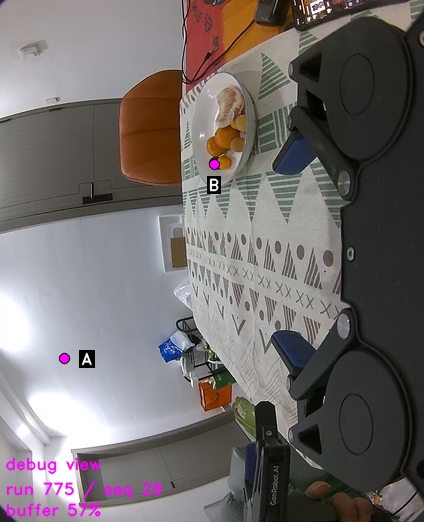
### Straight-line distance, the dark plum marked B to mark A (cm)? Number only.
217.7

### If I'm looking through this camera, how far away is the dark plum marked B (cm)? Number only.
42.2

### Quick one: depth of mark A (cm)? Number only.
172.2

